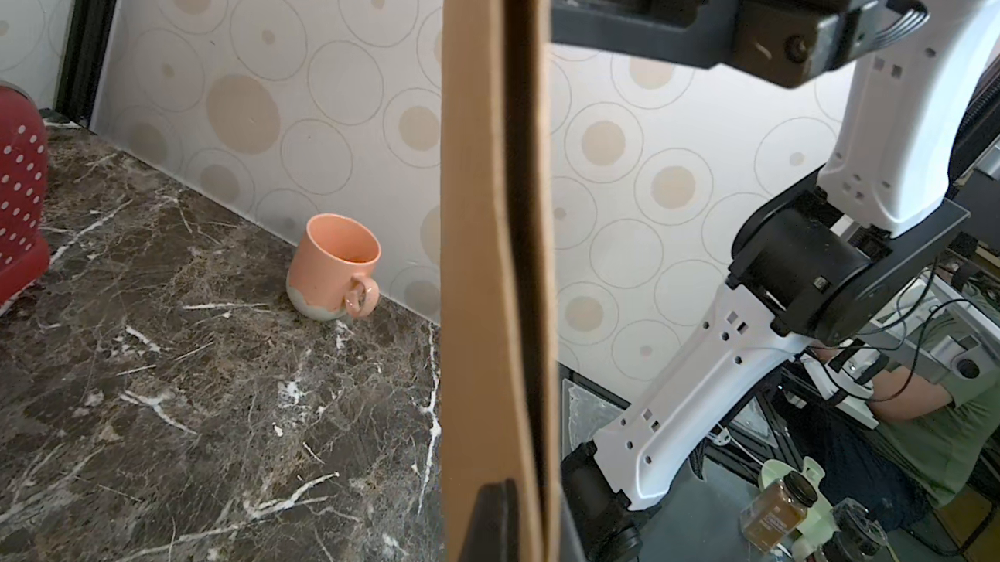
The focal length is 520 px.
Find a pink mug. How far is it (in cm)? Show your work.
Position in the image: (329, 281)
Opposite edges: (291, 265), (373, 268)
Size in the image = √((373 - 291)² + (268 - 265)²) = 82 px
True size ≈ 9.7 cm
Distance from the camera = focal length × true size / size in the image = 520 × 9.7 / 82 = 61.5 cm
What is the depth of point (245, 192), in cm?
76.7
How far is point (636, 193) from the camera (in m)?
0.714
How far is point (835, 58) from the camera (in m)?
0.148
